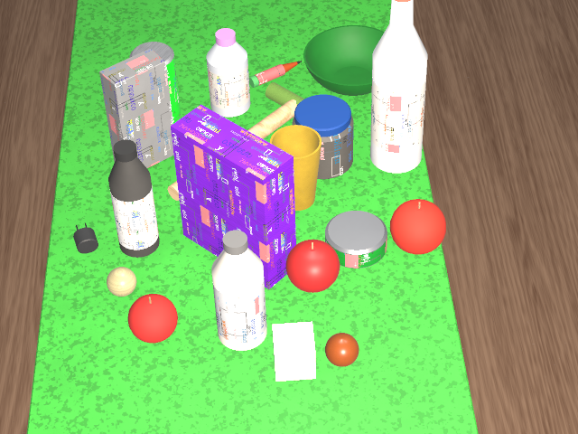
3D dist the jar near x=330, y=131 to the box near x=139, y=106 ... 0.27m
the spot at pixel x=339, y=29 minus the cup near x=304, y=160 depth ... 0.31m
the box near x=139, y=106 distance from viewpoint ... 1.81m
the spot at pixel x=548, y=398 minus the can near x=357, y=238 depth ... 0.86m
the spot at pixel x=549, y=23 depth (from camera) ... 3.50m
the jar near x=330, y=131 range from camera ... 1.80m
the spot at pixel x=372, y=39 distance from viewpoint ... 2.04m
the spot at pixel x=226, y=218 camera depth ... 1.68m
